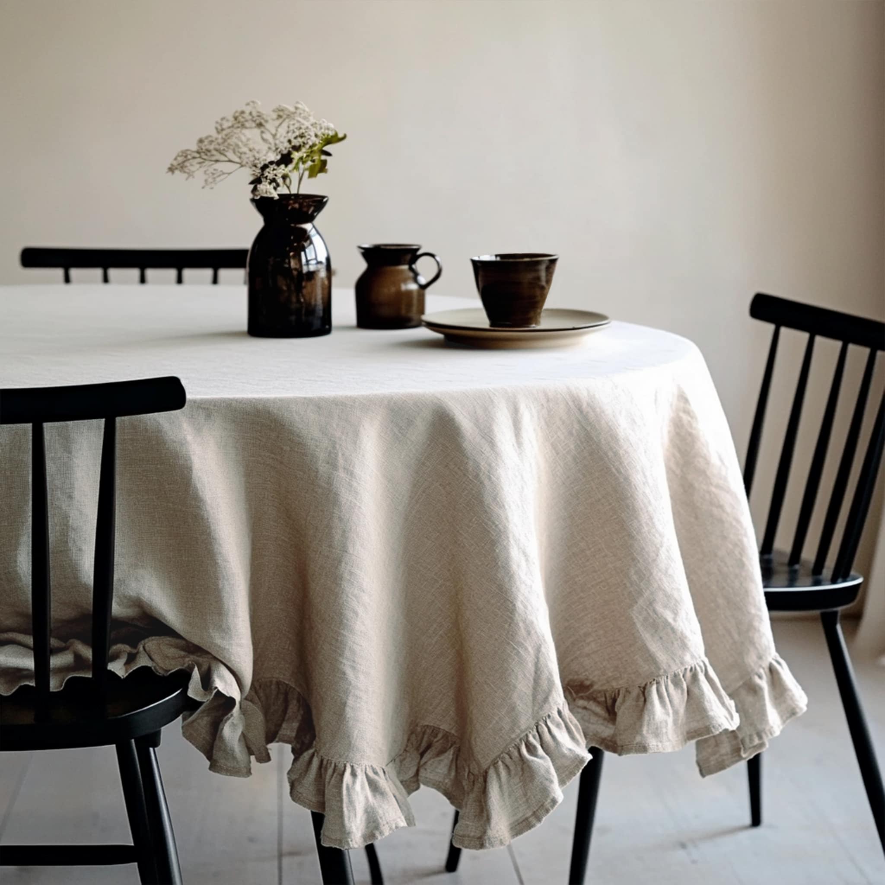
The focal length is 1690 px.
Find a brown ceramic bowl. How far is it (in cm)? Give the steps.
Pixel: (514, 286)
Edge pixels: (485, 310), (558, 255)
Apparent span = √((558 − 485)² + (310 − 255)²) = 91 px
Actual span ≈ 10.7 cm
Depth = focal length × actual span / apparent span = 1690 × 10.7 / 91 = 198.7 cm
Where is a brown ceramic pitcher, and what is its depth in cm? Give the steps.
Pixel: (392, 286)
Edge pixels: (380, 328), (404, 243)
Apparent span = √((404 − 380)² + (328 − 243)²) = 88 px
Actual span ≈ 11.4 cm
Depth = focal length × actual span / apparent span = 1690 × 11.4 / 88 = 218.9 cm
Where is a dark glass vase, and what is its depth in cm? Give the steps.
Pixel: (290, 270)
Edge pixels: (290, 194), (290, 337)
Apparent span = 337 − 194 = 143 px
Actual span ≈ 17.6 cm
Depth = focal length × actual span / apparent span = 1690 × 17.6 / 143 = 208.0 cm
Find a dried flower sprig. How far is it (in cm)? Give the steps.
Pixel: (263, 150)
Edge pixels: (169, 163), (346, 137)
Apparent span = √((346 − 169)² + (163 − 137)²) = 179 px
Actual span ≈ 21.4 cm
Depth = focal length × actual span / apparent span = 1690 × 21.4 / 179 = 202.0 cm
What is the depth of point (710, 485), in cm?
187.0
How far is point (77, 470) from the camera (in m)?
1.673
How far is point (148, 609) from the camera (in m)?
1.697
